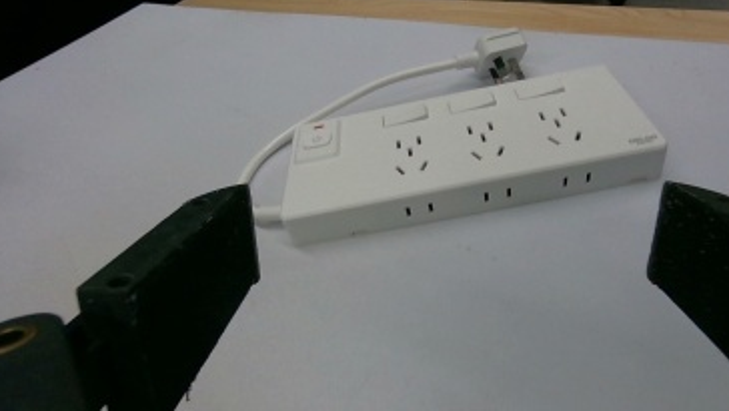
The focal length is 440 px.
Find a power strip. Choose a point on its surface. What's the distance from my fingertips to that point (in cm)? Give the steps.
Where the fingertips would meet: at (448, 195), depth ≈ 11.2 cm
Power strip: at (471, 157), depth ≈ 24.7 cm
Forward = object depth - fingertip depth = 24.7 - 11.2 = 13.5 cm
Right of the fingertips ≈ 2.4 cm
Down from the fingertips ≈ -1.4 cm
Straight-line distance = sqrt(forward^2 + right^2 + down^2) = sqrt(13.5^2 + 2.4^2 + (-1.4)^2) = 13.8 cm
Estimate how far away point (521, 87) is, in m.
0.284
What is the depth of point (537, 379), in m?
0.180
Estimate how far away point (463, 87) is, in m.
0.341
